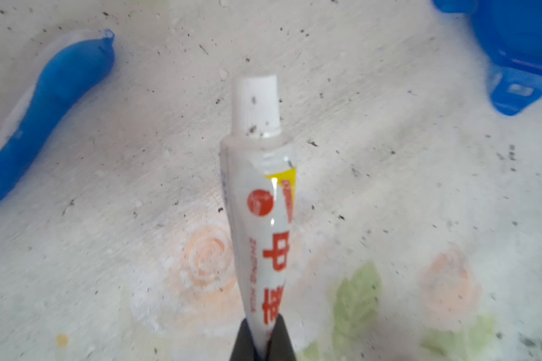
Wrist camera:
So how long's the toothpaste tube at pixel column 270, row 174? 6.4 cm
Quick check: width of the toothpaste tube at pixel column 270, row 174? 1.6 cm
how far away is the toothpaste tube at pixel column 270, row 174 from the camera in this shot 6.7 cm
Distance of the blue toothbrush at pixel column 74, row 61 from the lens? 15.1 cm
